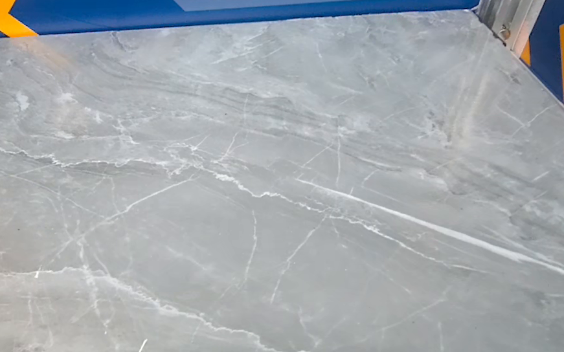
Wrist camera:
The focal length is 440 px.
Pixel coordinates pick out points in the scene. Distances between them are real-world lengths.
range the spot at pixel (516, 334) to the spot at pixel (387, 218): 8 cm
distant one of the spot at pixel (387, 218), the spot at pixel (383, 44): the spot at pixel (383, 44)
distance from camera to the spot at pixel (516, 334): 20 cm
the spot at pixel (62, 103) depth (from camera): 31 cm
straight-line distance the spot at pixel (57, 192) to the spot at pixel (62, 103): 9 cm
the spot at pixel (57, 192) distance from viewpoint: 25 cm
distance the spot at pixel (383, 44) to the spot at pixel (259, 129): 15 cm
